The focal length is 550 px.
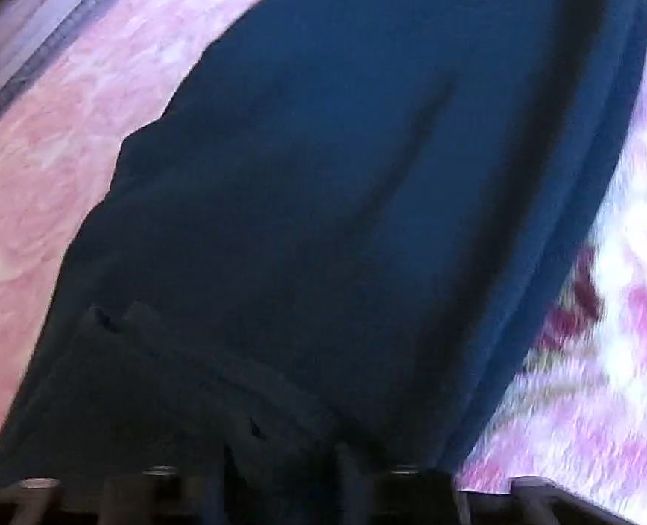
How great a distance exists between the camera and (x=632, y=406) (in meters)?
0.121

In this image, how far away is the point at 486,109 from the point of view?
0.163m

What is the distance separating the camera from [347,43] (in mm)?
199

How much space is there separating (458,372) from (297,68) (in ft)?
0.431

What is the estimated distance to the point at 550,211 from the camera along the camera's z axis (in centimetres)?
13.6

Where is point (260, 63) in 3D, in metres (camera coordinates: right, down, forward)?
(-0.023, -0.079, 0.209)

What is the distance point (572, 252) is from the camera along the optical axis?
13.5 cm

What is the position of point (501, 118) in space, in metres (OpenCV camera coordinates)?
(0.054, -0.044, 0.159)

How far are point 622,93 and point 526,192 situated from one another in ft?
0.183

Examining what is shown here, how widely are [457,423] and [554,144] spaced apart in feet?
0.260

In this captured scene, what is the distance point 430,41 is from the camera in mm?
187

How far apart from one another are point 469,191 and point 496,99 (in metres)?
0.036

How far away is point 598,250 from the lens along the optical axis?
14.4 centimetres

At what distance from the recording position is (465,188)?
0.503 feet

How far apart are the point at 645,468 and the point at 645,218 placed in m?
0.072

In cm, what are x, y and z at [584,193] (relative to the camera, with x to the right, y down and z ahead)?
(7.1, -1.9, 13.9)

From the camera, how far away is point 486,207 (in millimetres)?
146
